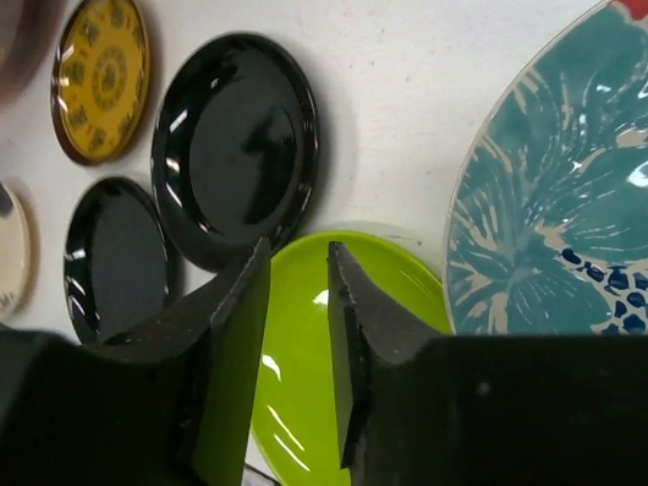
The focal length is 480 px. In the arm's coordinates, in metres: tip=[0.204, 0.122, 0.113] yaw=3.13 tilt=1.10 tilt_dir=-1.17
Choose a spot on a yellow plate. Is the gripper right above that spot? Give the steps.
Yellow plate: at (102, 63)
Spot straight below the gripper: (437, 246)
Offset right in the image: about -0.306 m
Offset up in the image: about 0.153 m
Image right, in the arm's axes = (cos(yaw), sin(yaw)) = (cos(3.13), sin(3.13)) = (-1.000, 0.012)
Image up, in the arm's axes = (-sin(yaw), cos(yaw)) = (-0.012, -1.000)
Move = offset right * image right + offset up * image up = -0.306 * (-1.000, 0.012) + 0.153 * (-0.012, -1.000) = (0.304, -0.157) m
New position = tip + move = (0.204, 0.122) + (0.304, -0.157) = (0.508, -0.035) m
Length of the move = sqrt(0.304^2 + (-0.157)^2) = 0.342 m
Lined up (within 0.02 m)? 0.342 >= 0.02, so no
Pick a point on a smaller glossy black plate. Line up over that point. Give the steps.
Smaller glossy black plate: at (120, 258)
Spot straight below the gripper: (437, 246)
Offset right in the image: about -0.267 m
Offset up in the image: about -0.015 m
Image right, in the arm's axes = (cos(yaw), sin(yaw)) = (cos(3.13), sin(3.13)) = (-1.000, 0.012)
Image up, in the arm's axes = (-sin(yaw), cos(yaw)) = (-0.012, -1.000)
Move = offset right * image right + offset up * image up = -0.267 * (-1.000, 0.012) + (-0.015) * (-0.012, -1.000) = (0.267, 0.012) m
New position = tip + move = (0.204, 0.122) + (0.267, 0.012) = (0.471, 0.134) m
Length of the move = sqrt(0.267^2 + 0.012^2) = 0.267 m
Lined up before moving (within 0.02 m)? 0.267 >= 0.02, so no
